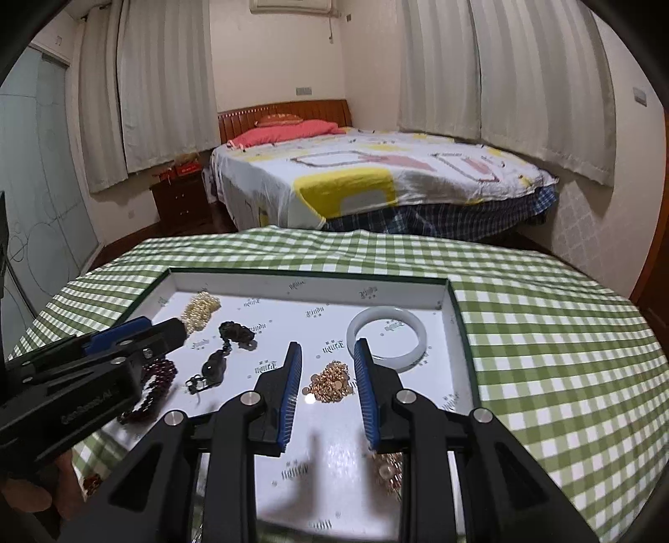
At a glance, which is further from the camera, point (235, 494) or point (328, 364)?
point (328, 364)

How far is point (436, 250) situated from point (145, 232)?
99.64 inches

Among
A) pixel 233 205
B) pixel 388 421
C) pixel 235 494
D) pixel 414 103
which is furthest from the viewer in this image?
pixel 414 103

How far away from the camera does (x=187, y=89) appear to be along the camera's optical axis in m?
1.49

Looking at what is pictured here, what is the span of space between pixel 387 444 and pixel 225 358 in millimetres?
183

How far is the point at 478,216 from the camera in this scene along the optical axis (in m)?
0.69

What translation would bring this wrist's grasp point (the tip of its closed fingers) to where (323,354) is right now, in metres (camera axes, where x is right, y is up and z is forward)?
(-0.003, -0.020, 0.080)

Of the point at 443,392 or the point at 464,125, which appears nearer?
the point at 443,392

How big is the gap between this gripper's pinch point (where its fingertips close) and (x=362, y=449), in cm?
7.4

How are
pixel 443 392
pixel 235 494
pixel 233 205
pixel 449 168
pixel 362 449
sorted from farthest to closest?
1. pixel 233 205
2. pixel 449 168
3. pixel 443 392
4. pixel 362 449
5. pixel 235 494

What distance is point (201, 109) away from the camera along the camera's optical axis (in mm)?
1653

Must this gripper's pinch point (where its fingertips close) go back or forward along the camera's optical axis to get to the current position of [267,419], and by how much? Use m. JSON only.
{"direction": "back", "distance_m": 0.057}

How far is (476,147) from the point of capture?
113.0 cm

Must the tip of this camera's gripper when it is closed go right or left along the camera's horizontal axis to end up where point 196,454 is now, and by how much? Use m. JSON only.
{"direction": "left", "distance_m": 0.043}

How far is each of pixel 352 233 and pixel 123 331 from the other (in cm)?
37.7

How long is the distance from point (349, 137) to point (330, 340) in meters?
1.68

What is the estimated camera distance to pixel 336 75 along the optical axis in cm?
210.2

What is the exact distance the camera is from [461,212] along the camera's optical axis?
25.35 inches

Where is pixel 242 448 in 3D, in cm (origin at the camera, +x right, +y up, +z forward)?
(-2.2, -4.3, 5.6)

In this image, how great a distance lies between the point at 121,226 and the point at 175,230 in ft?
2.42

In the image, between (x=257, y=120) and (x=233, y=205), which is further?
(x=257, y=120)

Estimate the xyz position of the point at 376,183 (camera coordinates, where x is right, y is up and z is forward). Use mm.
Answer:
(103, 211, 486)

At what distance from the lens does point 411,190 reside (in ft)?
1.73

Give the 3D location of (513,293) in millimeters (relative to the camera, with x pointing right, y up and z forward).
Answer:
(220, -8, 242)

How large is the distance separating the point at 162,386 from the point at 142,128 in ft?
7.93

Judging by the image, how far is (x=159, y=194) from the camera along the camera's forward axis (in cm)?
164.4

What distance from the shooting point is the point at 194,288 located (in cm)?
29.5
